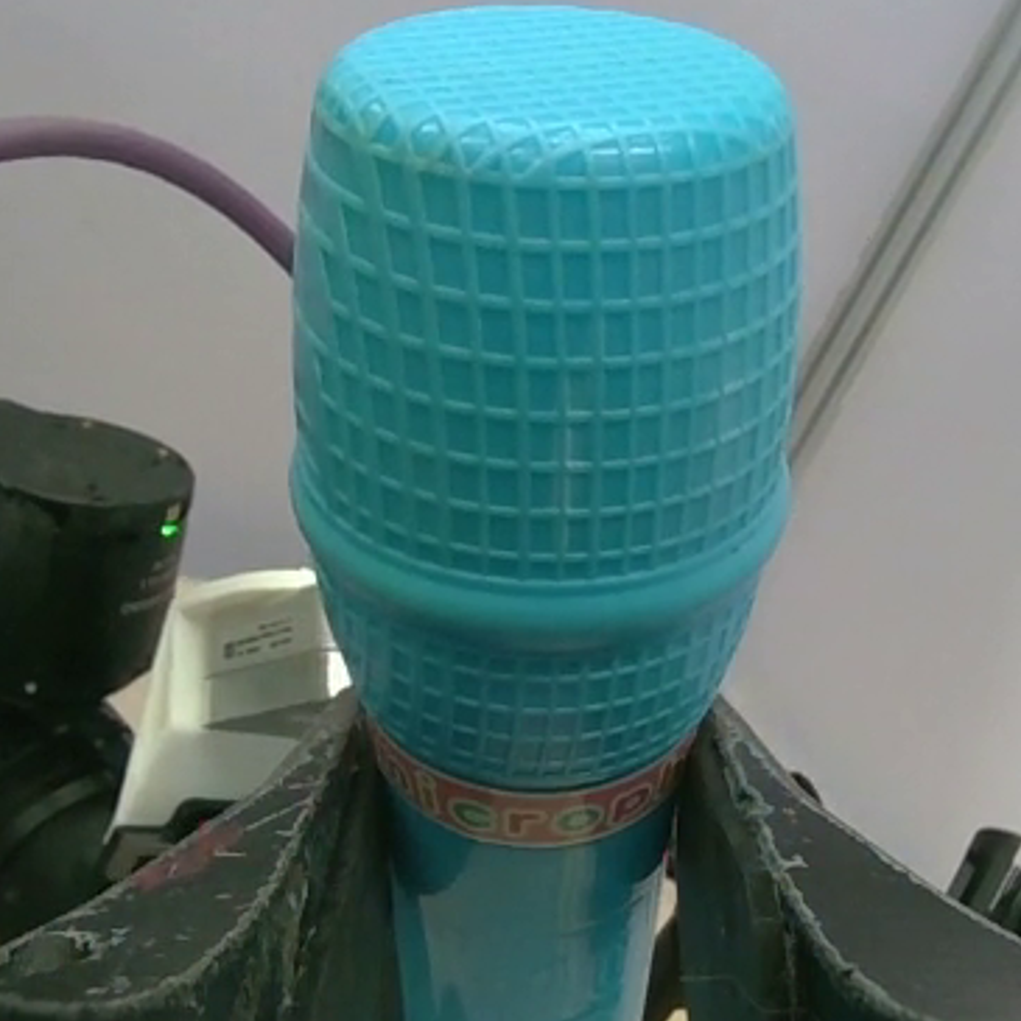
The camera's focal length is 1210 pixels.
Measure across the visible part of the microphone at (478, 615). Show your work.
True size ~ 3.7 cm
Endpoints: (329, 613), (746, 619)
Size in pixels = sqrt((746 - 329)**2 + (619 - 613)**2) = 417 px
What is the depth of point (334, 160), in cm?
8.6
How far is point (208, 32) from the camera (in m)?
0.648
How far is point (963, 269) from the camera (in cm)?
88.6
